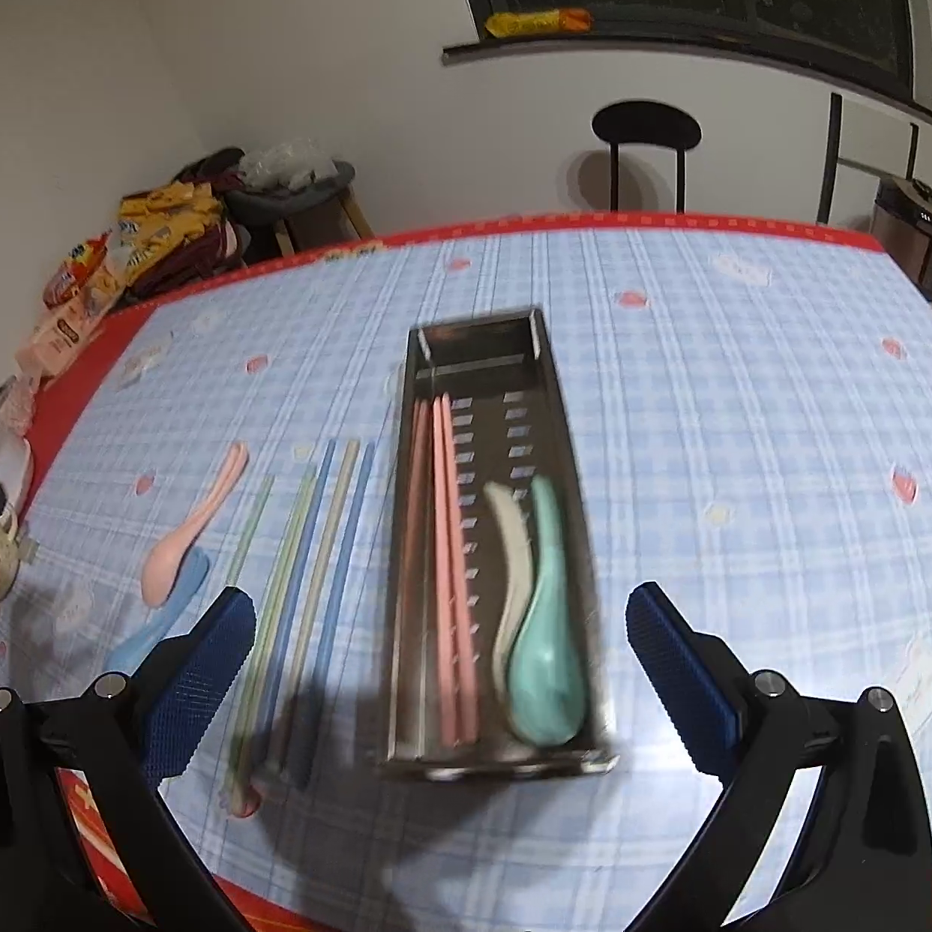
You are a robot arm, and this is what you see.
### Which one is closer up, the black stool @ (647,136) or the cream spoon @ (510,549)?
cream spoon

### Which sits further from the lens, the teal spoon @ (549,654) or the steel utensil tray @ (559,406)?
steel utensil tray

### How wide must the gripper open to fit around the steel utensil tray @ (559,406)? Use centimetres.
9.4

